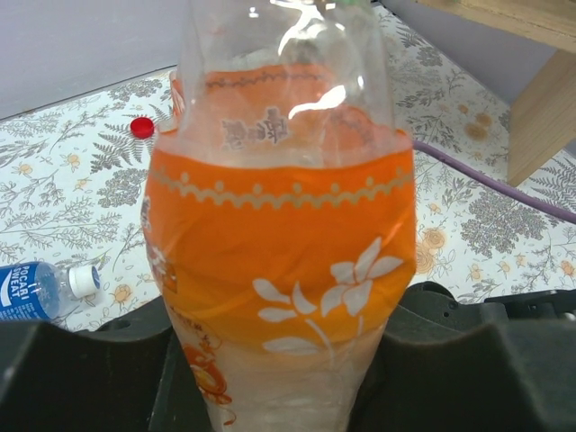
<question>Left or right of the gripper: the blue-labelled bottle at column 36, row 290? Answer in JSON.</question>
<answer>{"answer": "left"}</answer>
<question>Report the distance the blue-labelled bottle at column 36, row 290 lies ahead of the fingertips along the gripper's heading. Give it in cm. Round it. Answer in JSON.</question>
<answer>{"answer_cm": 7}</answer>
